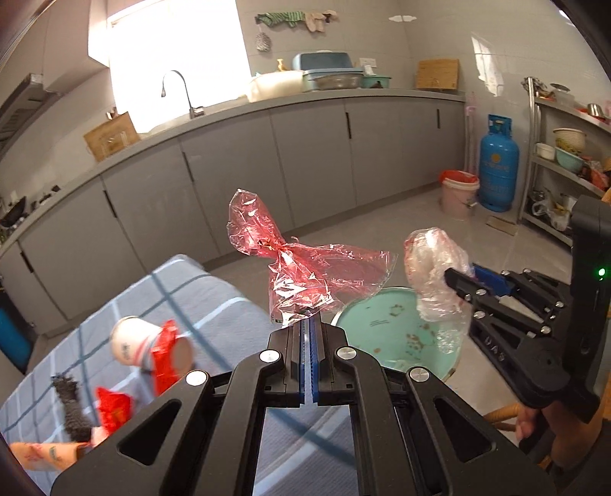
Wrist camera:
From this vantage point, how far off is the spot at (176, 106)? 110.7 centimeters
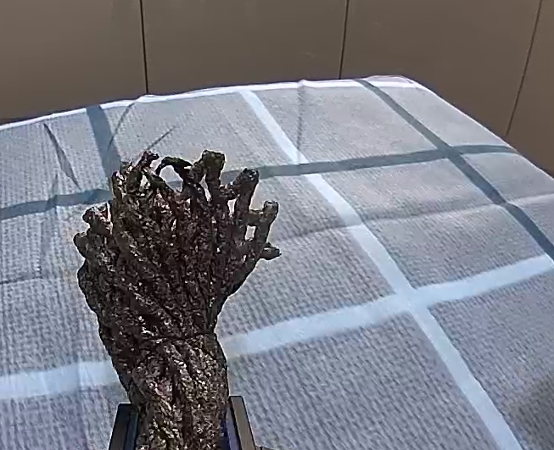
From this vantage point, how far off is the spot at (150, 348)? 10.8 centimeters
